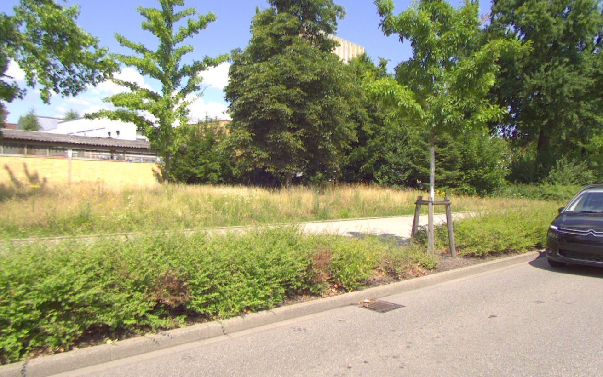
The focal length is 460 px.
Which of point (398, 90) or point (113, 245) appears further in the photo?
point (398, 90)

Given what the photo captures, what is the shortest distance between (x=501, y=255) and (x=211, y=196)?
8.96 metres

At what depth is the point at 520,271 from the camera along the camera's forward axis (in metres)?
8.52

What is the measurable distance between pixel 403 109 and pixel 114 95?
36.5 feet

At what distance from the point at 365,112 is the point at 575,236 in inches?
857

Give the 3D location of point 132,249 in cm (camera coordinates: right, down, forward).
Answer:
(-186, 64, 493)

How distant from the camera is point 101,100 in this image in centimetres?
1574

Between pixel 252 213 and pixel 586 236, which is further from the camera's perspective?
pixel 252 213

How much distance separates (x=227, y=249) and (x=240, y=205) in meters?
8.53

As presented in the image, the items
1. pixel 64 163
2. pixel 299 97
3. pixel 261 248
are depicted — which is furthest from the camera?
pixel 64 163

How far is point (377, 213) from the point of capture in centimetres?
1751

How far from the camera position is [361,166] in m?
30.9

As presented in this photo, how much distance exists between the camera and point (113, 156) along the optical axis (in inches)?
988

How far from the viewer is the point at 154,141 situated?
16101 millimetres

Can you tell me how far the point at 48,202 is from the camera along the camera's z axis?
1227cm

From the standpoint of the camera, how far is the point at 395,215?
1755 centimetres

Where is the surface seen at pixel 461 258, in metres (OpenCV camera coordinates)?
(3.10, 1.31, 9.07)

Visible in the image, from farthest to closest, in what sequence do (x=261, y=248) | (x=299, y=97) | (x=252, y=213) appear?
1. (x=299, y=97)
2. (x=252, y=213)
3. (x=261, y=248)

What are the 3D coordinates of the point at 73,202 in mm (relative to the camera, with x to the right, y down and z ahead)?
(-6207, 384, 12106)

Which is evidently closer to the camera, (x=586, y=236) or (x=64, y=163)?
(x=586, y=236)

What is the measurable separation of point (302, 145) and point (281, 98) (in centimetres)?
337

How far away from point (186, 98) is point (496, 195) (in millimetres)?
19111

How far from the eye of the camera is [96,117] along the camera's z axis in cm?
1527
